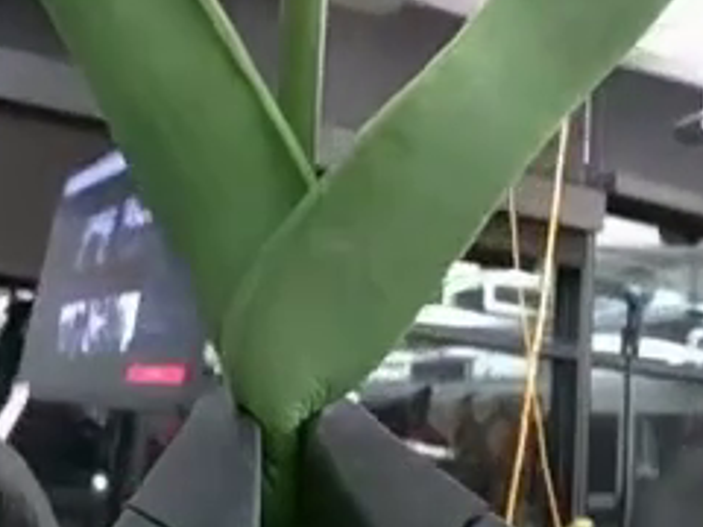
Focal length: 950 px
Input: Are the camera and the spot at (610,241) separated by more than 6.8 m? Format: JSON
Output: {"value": false}
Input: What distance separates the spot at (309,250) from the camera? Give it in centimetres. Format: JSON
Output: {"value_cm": 10.1}
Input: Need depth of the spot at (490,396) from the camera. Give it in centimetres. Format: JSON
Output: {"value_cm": 423.1}
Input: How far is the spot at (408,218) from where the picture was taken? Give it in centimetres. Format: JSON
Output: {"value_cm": 10.4}
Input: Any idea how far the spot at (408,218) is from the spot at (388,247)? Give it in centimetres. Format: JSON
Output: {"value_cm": 0.4}
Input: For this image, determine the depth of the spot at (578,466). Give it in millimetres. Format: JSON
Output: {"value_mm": 4503}
